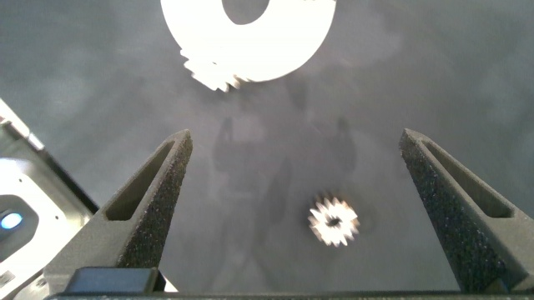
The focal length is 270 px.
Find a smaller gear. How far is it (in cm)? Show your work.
Location: (335, 223)
Edges: (319, 238), (348, 205)
Size in pixels = sqrt((348 - 319)^2 + (238 - 205)^2) = 44 px
True size: about 4.1 cm
Depth = focal length * true size / size in pixels = 270 * 4.1 / 44 = 25.2 cm
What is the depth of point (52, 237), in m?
0.336
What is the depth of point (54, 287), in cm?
6.4
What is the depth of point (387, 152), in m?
0.250
